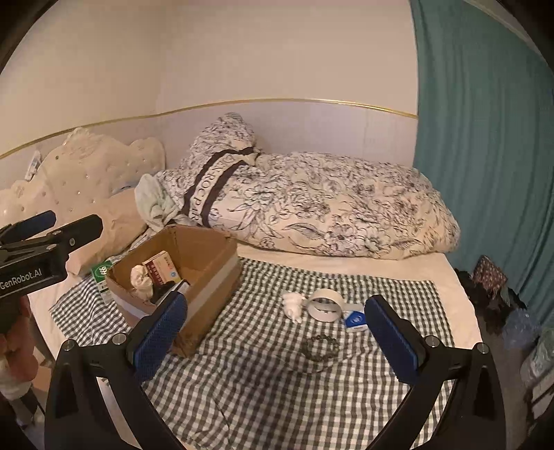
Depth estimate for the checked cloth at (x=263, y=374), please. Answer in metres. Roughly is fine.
Approximately 0.34 m.
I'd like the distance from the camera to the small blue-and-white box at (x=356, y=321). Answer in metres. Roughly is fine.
Approximately 0.43 m.
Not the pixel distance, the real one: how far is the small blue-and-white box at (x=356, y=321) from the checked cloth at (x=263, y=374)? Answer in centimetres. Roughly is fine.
Approximately 23 cm.
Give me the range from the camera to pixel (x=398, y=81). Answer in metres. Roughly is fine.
Approximately 0.90 m.
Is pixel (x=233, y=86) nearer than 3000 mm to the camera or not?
Yes.
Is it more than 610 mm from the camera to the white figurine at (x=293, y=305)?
No.
